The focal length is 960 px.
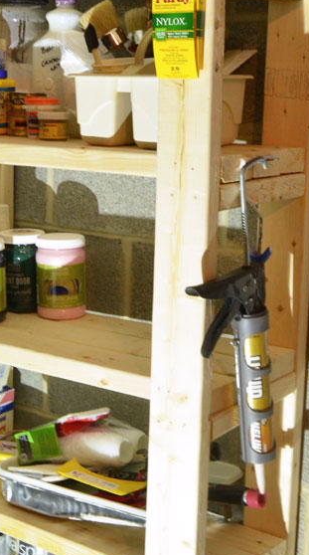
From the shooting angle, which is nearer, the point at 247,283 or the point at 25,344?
the point at 247,283

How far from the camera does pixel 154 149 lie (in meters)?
1.31

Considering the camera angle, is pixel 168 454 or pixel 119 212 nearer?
pixel 168 454

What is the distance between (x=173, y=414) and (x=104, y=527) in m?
0.33

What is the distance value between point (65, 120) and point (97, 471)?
22.3 inches

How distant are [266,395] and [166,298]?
0.58 feet

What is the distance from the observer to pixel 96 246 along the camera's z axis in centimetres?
176

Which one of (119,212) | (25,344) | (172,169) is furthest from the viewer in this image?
(119,212)

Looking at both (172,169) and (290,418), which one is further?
(290,418)

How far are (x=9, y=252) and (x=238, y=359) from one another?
557mm

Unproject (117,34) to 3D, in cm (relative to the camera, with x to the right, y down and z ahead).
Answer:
(-5, -35, 136)

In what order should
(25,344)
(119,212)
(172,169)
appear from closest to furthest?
(172,169) → (25,344) → (119,212)

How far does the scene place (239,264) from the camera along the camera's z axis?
1598mm

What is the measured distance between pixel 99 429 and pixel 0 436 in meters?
0.24

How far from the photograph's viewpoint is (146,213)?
1.68 meters

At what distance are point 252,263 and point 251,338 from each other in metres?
0.11

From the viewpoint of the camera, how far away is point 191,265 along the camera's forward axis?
4.00 ft

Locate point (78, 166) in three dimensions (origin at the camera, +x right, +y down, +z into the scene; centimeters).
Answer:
(-10, -15, 132)

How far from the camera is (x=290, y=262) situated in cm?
147

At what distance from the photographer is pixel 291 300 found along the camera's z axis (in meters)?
1.48

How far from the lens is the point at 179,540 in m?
1.29

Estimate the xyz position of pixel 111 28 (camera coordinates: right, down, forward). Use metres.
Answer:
(-0.06, -0.37, 1.43)

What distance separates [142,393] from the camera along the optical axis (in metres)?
1.31
